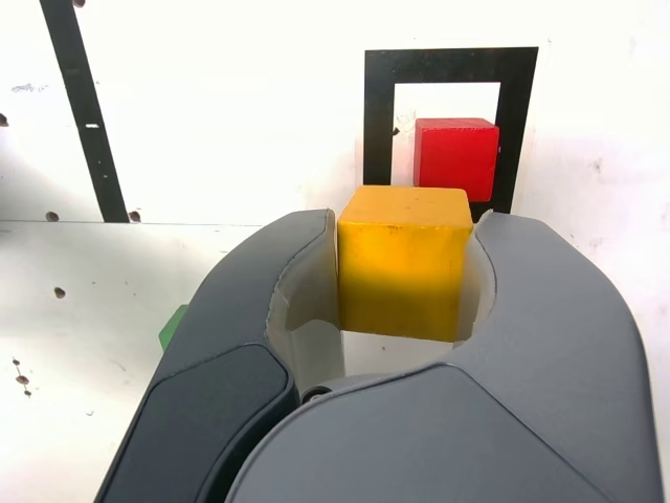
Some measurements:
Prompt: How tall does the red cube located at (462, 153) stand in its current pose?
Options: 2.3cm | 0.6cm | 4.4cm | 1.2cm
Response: 4.4cm

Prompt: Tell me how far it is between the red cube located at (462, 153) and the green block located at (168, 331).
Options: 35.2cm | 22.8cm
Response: 22.8cm

